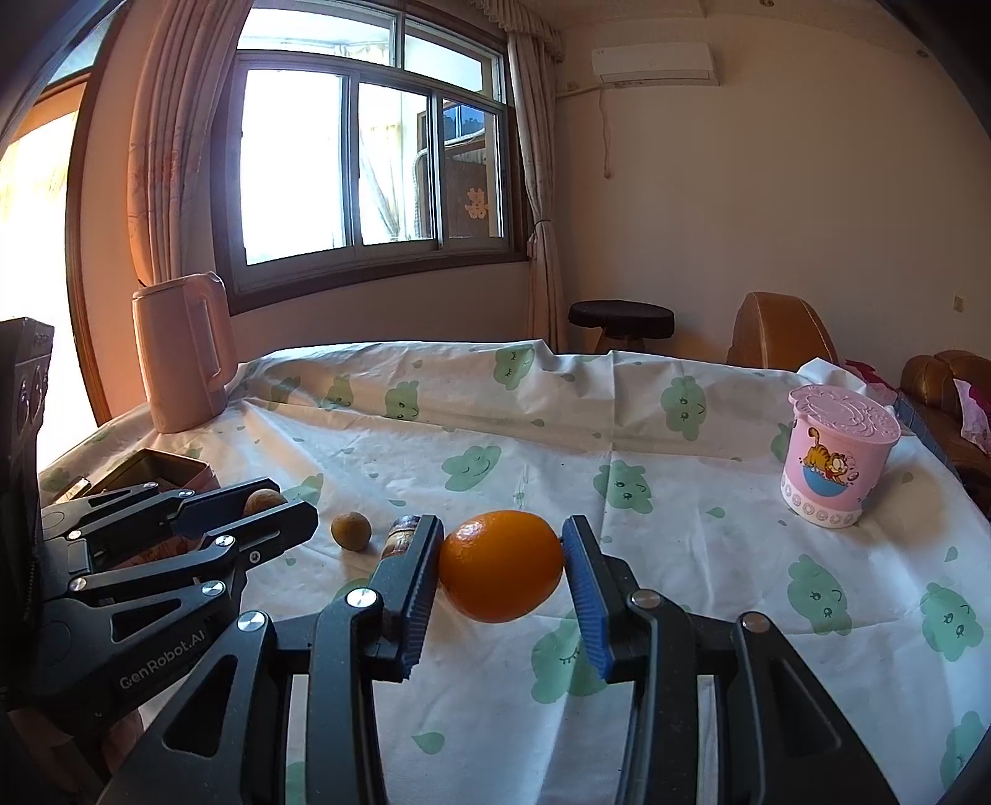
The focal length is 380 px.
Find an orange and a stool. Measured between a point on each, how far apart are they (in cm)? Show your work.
Orange: at (502, 567), depth ~ 9.9 cm
Stool: at (623, 319), depth ~ 182.7 cm
Offset in the image plane ~ 86.3 cm
Depth offset = 182.7 - 9.9 = 172.8 cm
Total distance = sqrt(offset in the image plane**2 + depth offset**2) = sqrt(86.3**2 + 172.8**2) = 193.2 cm
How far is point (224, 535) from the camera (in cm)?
10.6
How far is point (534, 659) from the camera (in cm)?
15.4
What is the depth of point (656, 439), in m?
0.315
